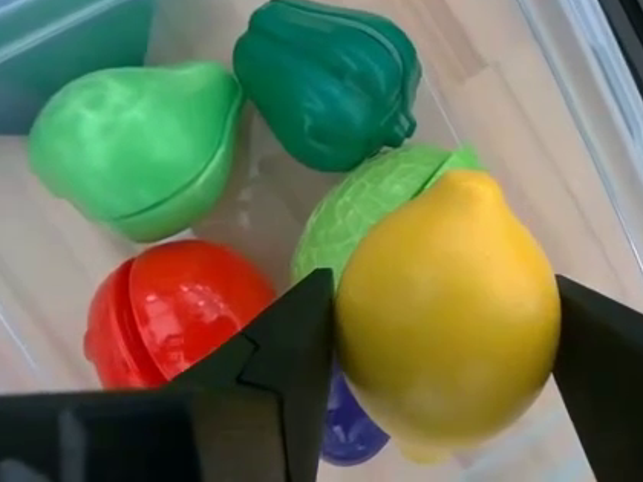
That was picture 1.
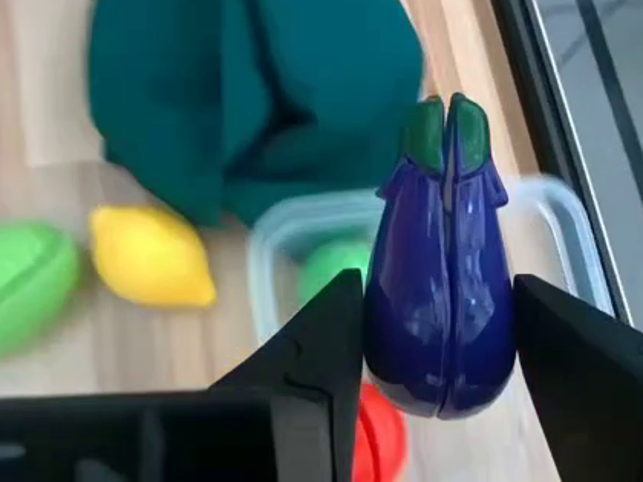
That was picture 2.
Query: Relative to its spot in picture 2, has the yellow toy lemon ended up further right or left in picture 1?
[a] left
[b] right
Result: b
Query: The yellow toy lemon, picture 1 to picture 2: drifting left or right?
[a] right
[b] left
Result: b
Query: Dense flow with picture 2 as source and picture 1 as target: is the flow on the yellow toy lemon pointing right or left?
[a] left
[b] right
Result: b
